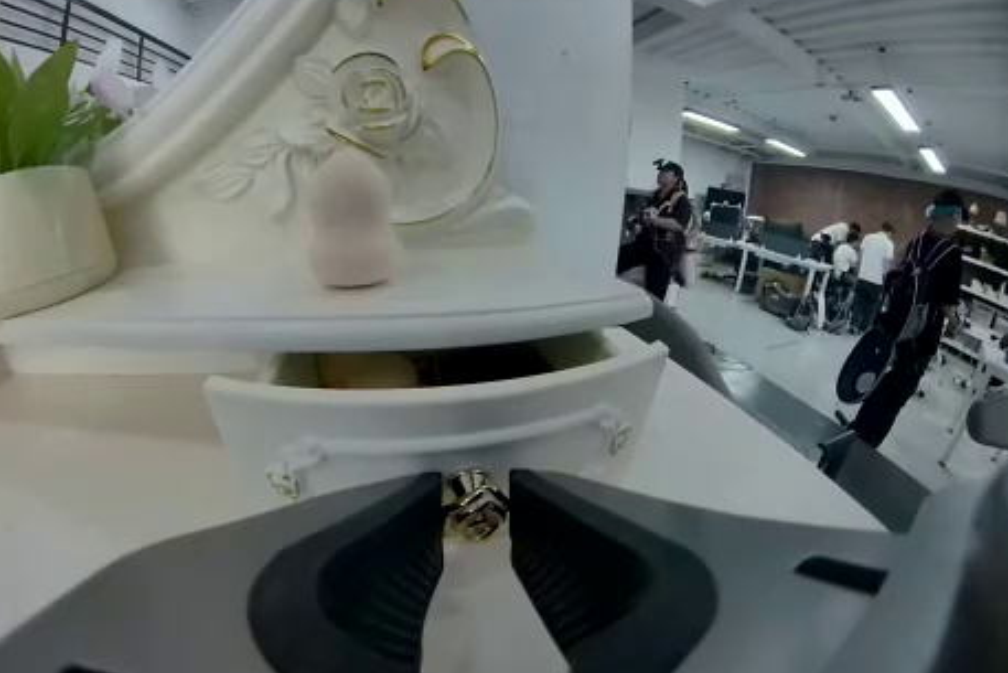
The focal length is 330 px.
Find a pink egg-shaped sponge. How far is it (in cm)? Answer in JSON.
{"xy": [351, 223], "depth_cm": 12.7}
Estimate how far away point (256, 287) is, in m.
0.137
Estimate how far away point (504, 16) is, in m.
0.220
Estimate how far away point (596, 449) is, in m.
0.117
